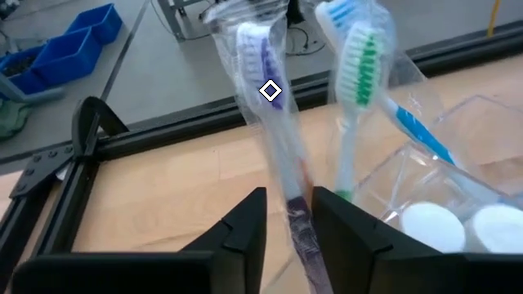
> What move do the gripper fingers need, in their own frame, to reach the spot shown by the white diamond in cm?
left: 0.8 centimeters, then up: 4.4 centimeters, then back: 0.7 centimeters
